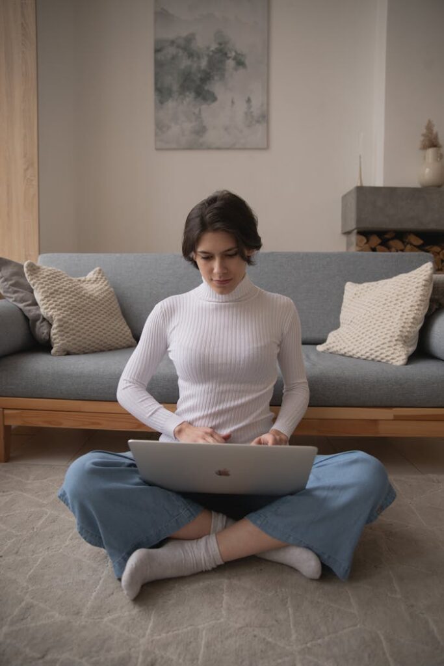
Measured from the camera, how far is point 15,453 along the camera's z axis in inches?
85.6

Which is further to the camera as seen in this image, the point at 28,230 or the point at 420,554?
the point at 28,230

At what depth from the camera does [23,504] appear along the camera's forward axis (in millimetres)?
1669

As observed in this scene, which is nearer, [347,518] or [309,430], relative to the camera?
[347,518]

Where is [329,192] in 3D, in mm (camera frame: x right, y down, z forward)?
(897, -1172, 4348)

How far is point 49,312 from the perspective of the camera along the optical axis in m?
2.22

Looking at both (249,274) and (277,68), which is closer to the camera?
(249,274)

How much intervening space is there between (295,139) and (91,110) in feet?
5.61

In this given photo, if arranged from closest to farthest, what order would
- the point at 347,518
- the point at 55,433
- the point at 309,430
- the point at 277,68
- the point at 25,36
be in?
1. the point at 347,518
2. the point at 309,430
3. the point at 55,433
4. the point at 25,36
5. the point at 277,68

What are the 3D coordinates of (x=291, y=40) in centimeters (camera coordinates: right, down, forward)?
(56, -237, 422)

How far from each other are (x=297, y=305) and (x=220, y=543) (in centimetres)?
151

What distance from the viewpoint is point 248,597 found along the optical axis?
1.17m

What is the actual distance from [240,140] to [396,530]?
3.54 metres

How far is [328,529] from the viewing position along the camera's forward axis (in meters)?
1.20

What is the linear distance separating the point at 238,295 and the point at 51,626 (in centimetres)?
88

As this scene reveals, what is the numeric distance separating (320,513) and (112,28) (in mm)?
4357

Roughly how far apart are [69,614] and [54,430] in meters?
1.50

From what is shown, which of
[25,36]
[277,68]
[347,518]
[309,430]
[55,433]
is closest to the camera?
[347,518]

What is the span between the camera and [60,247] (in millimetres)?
4227

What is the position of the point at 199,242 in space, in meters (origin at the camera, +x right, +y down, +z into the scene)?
(-0.05, -0.22, 1.29)

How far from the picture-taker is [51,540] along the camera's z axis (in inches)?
56.6

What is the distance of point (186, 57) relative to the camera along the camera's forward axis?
4.21 m

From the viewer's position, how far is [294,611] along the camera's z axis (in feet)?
3.66
